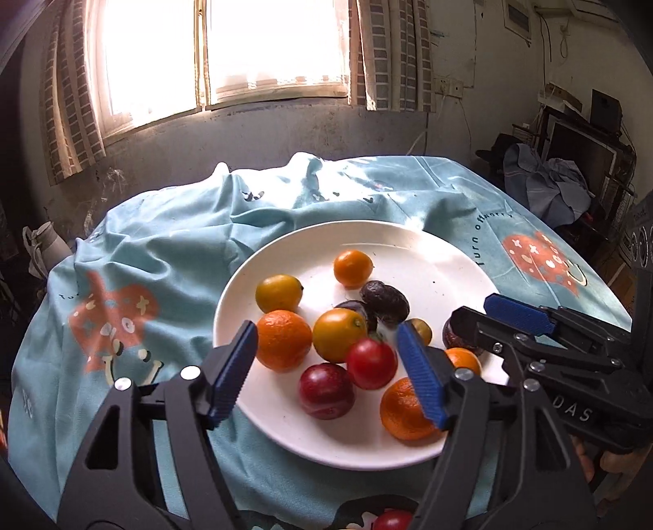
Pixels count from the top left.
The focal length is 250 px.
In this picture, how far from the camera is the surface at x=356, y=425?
143 millimetres.
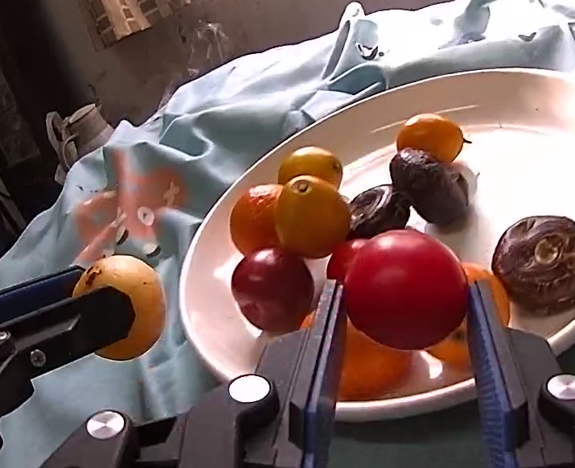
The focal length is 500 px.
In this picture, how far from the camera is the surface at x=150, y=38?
1333 millimetres.
